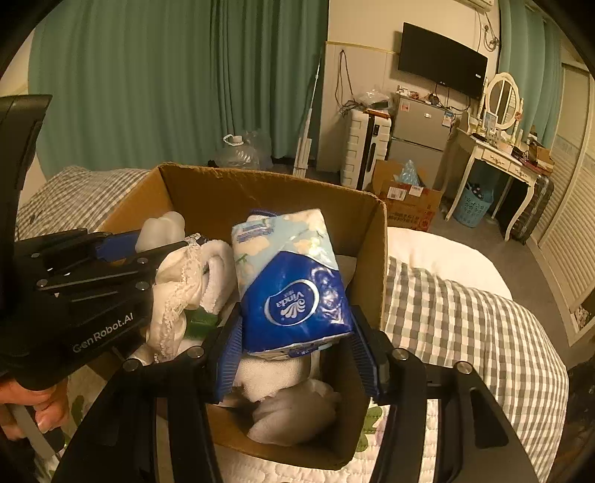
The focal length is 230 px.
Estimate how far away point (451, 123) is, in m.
1.10
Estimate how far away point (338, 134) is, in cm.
169.1
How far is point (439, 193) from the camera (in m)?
1.11
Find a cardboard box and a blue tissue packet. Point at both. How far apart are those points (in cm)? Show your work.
Cardboard box: at (214, 200), depth ≈ 20.5 cm
Blue tissue packet: at (292, 291), depth ≈ 9.5 cm
Difference across the image ≈ 10.0 cm
Depth difference = 20.5 - 9.5 = 11.0 cm
Total distance = √(difference across the image² + depth difference²) = √(10.0² + 11.0²) = 14.9 cm
